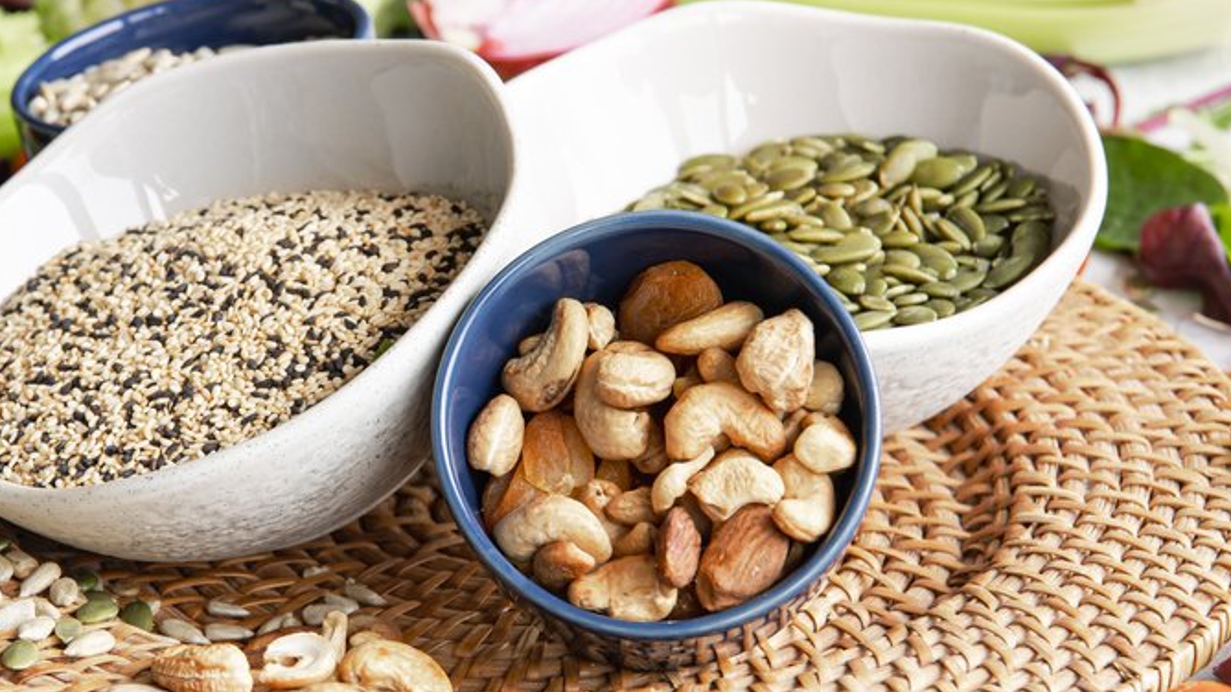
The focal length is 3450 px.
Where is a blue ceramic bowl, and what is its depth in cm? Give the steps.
Position in the image: (608, 278)
Edges: (621, 214), (676, 667)
Span in the image = √((676 − 621)² + (667 − 214)²) = 456 px
Physical span ≈ 10.0 cm
Depth = focal length × physical span ÷ span in the image = 3450 × 10.0 ÷ 456 = 75.7 cm
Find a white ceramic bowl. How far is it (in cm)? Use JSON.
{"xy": [192, 172], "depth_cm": 86.3}
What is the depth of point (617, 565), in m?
0.74
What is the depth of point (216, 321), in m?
0.80
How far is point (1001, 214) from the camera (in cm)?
80.9
